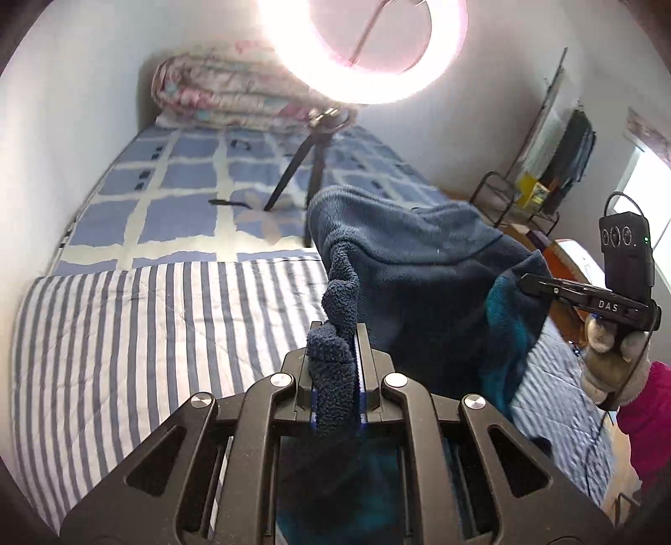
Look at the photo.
[INFO] camera depth of the blue checked sheet at pixel (185, 176): 0.452 m.
[INFO] the surface at (521, 154) depth (from camera): 1.468 m.
[INFO] the surface at (287, 310) or the surface at (200, 138) in front: The surface at (287, 310).
[INFO] depth reading for the surface at (494, 134): 1.652 m.
[INFO] camera-to-surface at (142, 423) distance: 0.144 m.
[INFO] farther-by the surface at (507, 228) vs the surface at (243, 157): 1.123 m.
[INFO] spatial distance the blue checked sheet at pixel (185, 176) to the surface at (287, 310): 0.386 m.
